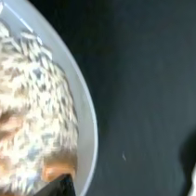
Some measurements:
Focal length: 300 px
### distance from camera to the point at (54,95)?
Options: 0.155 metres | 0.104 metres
0.155 metres

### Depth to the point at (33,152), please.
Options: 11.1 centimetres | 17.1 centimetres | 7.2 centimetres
17.1 centimetres

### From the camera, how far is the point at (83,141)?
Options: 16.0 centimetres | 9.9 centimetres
16.0 centimetres

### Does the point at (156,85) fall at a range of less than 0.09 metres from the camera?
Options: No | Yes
No

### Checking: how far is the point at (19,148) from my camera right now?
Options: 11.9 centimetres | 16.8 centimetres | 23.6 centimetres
16.8 centimetres

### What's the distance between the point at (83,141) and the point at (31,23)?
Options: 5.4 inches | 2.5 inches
2.5 inches

